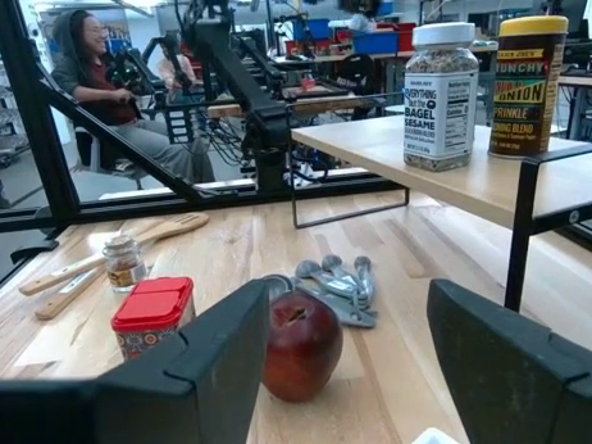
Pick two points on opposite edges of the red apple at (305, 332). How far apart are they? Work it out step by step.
Actual size ≈ 7.5 cm
Edge pixels: (297, 401), (310, 295)
Apparent size = √((310 - 297)² + (401 - 295)²) = 107 px
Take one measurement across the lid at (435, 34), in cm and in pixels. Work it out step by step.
Actual size ≈ 4.8 cm
Edge pixels: (412, 36), (474, 31)
Apparent size = √((474 - 412)² + (36 - 31)²) = 62 px
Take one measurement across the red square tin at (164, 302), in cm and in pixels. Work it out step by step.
Actual size ≈ 6.6 cm
Edge pixels: (115, 332), (192, 286)
Apparent size = √((192 - 115)² + (332 - 286)²) = 90 px
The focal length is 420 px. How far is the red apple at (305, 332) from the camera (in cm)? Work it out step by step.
Distance from the camera = focal length · actual size / apparent size = 420 · 7.5 / 107 = 29.4 cm
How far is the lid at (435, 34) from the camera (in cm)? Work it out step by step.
Distance from the camera = focal length · actual size / apparent size = 420 · 4.8 / 62 = 32.5 cm
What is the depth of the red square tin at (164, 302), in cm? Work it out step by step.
Distance from the camera = focal length · actual size / apparent size = 420 · 6.6 / 90 = 30.8 cm
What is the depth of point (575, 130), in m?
3.458
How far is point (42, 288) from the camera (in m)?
0.481
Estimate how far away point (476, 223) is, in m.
0.597
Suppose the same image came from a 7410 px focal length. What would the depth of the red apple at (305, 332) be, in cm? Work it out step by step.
Distance from the camera = focal length · actual size / apparent size = 7410 · 7.5 / 107 = 519.4 cm
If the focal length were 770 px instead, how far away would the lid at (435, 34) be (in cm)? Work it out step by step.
Distance from the camera = focal length · actual size / apparent size = 770 · 4.8 / 62 = 59.6 cm
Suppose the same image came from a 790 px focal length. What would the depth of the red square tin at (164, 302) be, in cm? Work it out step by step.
Distance from the camera = focal length · actual size / apparent size = 790 · 6.6 / 90 = 57.9 cm
